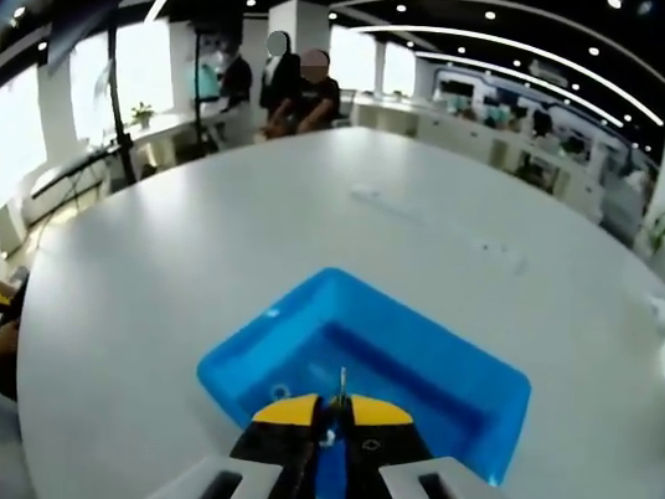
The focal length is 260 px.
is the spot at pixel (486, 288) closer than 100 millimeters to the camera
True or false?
false
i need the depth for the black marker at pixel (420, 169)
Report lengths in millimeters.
can't see any black marker
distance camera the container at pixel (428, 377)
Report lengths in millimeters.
165
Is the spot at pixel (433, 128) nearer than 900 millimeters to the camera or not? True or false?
false
